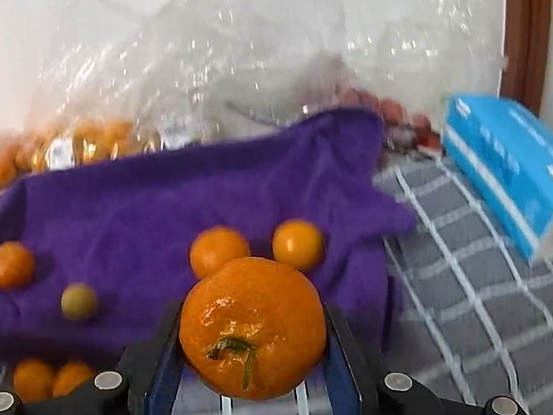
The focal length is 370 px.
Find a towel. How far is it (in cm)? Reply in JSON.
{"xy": [115, 227], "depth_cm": 30.9}
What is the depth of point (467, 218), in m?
0.24
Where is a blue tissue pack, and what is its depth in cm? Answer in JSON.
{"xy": [549, 203], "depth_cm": 17.9}
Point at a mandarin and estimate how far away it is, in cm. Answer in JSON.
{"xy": [251, 322], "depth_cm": 9.0}
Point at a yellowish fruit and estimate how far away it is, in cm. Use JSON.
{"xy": [79, 300], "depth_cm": 22.2}
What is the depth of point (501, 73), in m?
0.43
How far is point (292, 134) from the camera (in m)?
0.33
